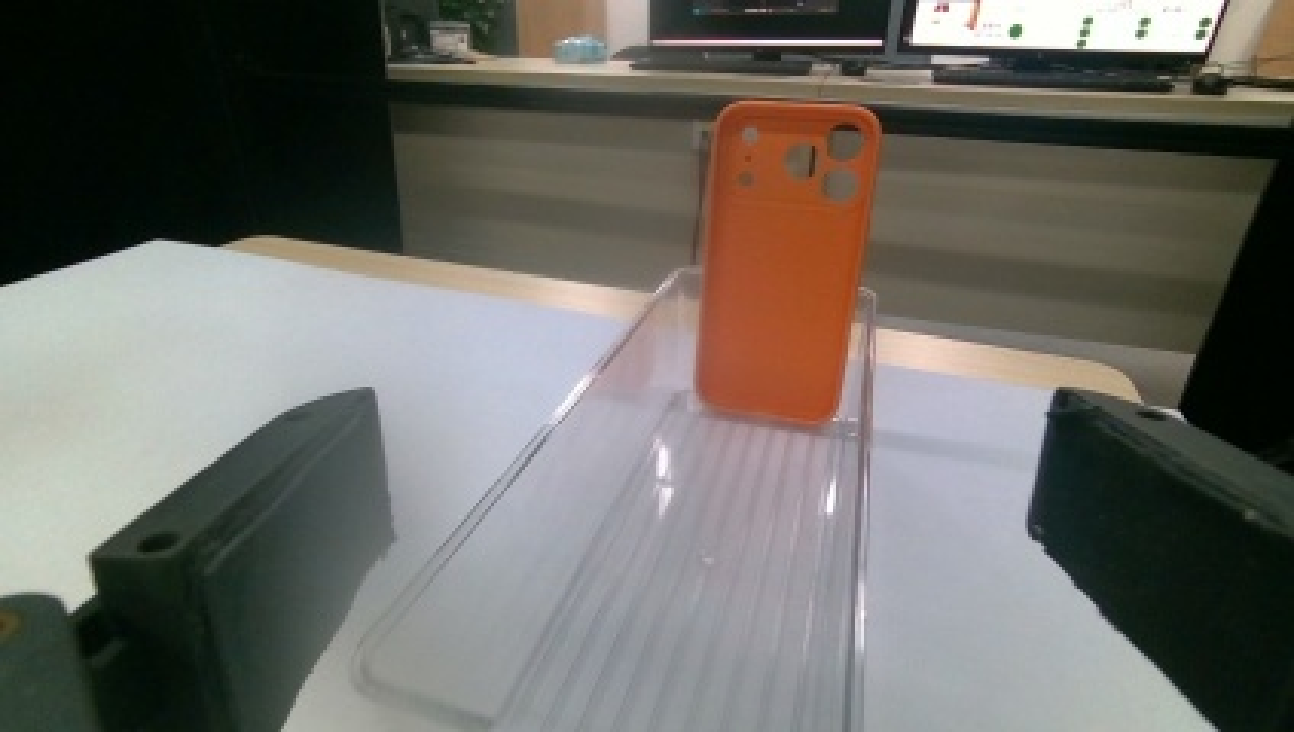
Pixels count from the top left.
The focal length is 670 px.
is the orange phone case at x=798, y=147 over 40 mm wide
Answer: yes
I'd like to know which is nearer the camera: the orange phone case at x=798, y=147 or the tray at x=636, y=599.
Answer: the tray
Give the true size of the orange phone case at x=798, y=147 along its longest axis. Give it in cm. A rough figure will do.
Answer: ~15 cm
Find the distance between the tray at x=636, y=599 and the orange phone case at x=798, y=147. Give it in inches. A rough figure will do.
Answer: ~8 in
